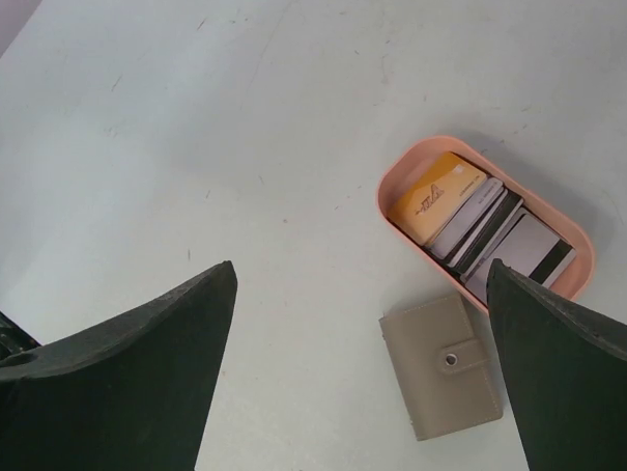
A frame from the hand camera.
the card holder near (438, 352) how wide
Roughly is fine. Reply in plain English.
The real-world width of the card holder near (438, 352) is close to 8 cm.
